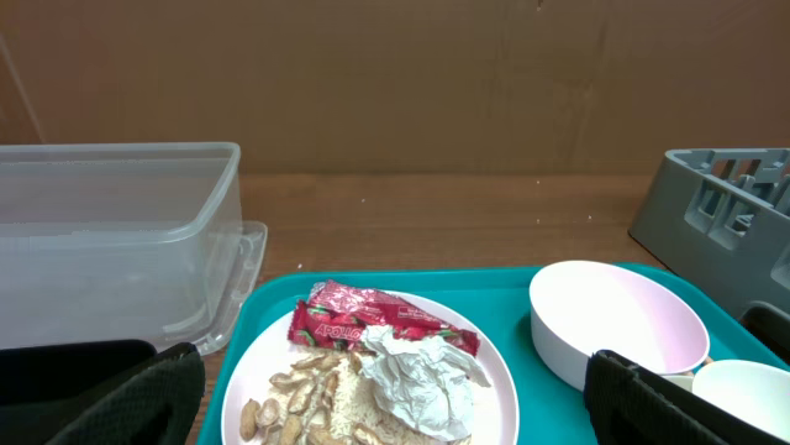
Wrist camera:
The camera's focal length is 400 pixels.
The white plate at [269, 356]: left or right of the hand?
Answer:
For the white plate at [269, 356], it's left.
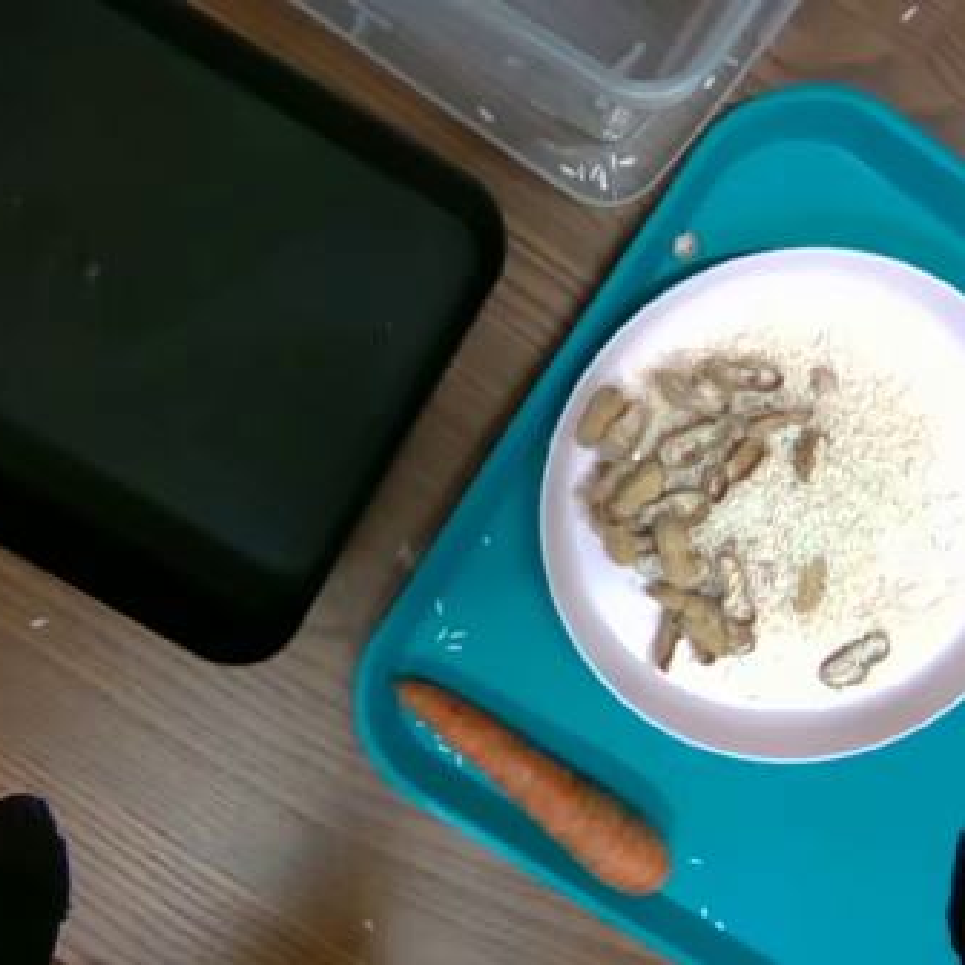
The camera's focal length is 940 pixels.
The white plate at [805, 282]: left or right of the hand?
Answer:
For the white plate at [805, 282], it's right.
